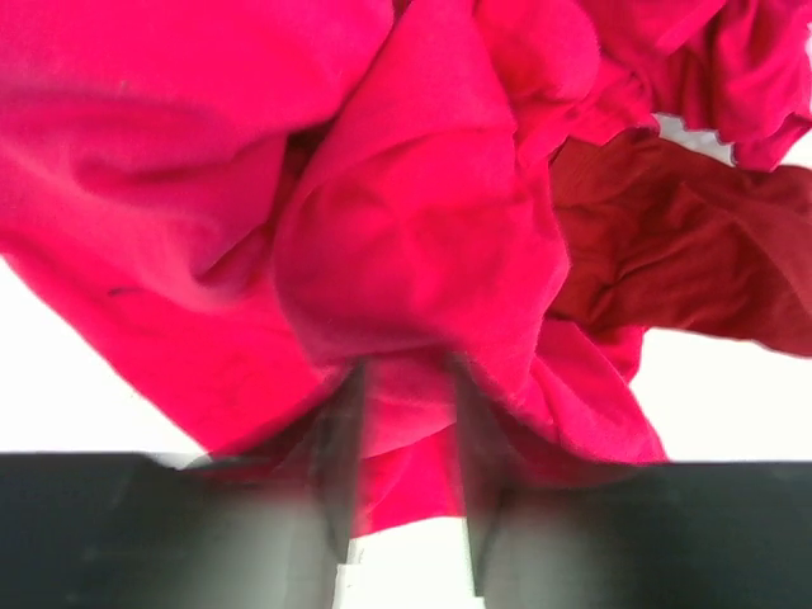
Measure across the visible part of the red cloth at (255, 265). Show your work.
Real size ~ 19.8 cm
Edge pixels: (12, 265), (567, 265)
Apparent size = 567 - 12 = 555 px
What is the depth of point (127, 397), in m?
0.205
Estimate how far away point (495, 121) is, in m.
0.165
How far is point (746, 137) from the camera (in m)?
0.274
